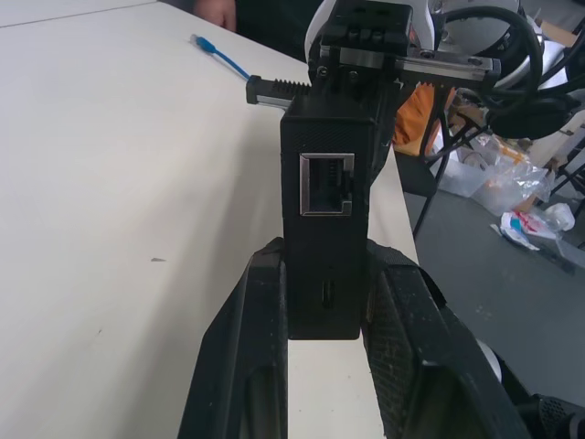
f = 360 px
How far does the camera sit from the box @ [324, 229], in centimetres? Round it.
8 cm.
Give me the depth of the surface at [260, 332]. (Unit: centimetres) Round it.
6 cm.
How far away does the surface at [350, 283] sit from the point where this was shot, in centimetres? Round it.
9 cm.
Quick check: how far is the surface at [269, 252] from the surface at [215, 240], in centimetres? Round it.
13 cm.
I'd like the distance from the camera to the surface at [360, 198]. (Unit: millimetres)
83 mm.
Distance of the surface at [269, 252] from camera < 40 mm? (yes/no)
No.
